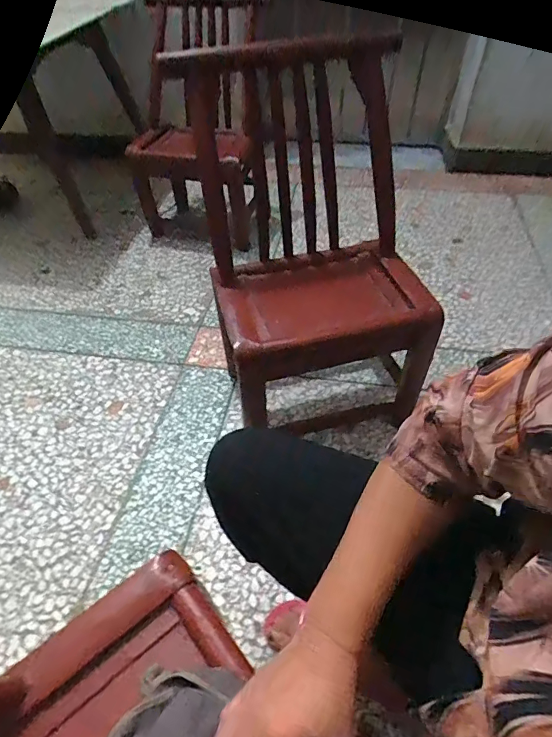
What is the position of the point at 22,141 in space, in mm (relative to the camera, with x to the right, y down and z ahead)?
(-878, -783, 1532)

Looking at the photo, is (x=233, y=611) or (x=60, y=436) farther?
(x=60, y=436)

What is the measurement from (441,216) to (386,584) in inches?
62.12

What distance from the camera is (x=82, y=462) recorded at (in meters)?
0.968

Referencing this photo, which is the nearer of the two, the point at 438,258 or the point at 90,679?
the point at 90,679

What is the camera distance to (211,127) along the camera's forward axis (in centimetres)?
71.9

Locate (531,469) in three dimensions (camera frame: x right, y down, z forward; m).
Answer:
(0.156, 0.062, 0.272)

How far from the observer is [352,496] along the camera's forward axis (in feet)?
1.609

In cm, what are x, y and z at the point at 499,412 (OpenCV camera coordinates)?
(15.4, 3.0, 30.5)

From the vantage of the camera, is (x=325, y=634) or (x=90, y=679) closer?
(x=325, y=634)

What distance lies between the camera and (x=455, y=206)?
1661 mm

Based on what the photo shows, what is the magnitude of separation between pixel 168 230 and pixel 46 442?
2.672 feet

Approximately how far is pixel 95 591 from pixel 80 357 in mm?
609

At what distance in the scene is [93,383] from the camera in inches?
43.70

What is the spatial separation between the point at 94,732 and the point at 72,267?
4.292 ft

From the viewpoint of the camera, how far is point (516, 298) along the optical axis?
1.329 meters

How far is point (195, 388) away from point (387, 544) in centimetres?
78.2

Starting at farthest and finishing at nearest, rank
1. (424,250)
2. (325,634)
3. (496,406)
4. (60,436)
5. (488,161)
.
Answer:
(488,161) > (424,250) > (60,436) > (325,634) > (496,406)

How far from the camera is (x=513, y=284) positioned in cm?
136.8

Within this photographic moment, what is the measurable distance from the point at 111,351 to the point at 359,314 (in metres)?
0.705

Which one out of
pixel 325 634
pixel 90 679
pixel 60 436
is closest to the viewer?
pixel 325 634

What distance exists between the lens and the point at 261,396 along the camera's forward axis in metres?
0.809

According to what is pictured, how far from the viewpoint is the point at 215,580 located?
798mm
